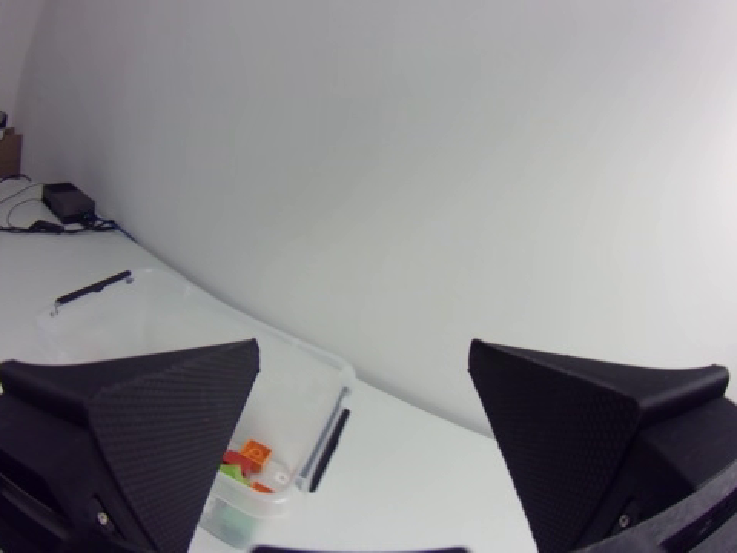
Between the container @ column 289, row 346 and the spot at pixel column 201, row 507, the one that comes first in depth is the spot at pixel column 201, row 507.
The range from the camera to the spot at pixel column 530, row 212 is 18.1 inches.
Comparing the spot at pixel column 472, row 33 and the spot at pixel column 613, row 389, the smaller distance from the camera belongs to the spot at pixel column 613, row 389.
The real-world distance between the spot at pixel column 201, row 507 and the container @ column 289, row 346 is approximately 11.2 inches.
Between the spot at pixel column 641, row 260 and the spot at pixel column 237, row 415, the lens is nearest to the spot at pixel column 237, row 415.
